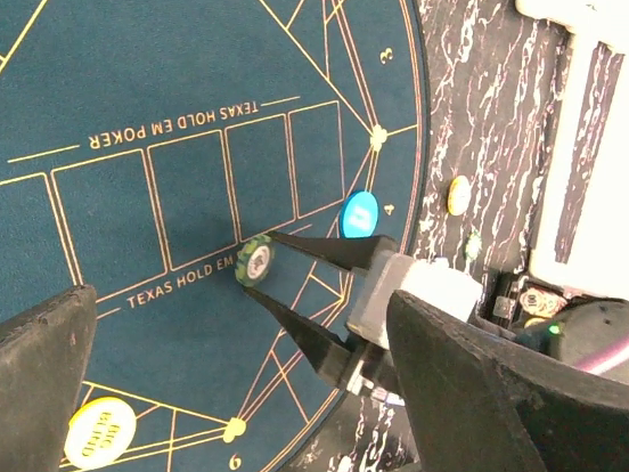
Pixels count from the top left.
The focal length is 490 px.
the point at <92, 144> range from camera (metres): 0.28
the point at <78, 91> distance from lens (metres): 0.27
depth at the point at <184, 216> (metres): 0.34
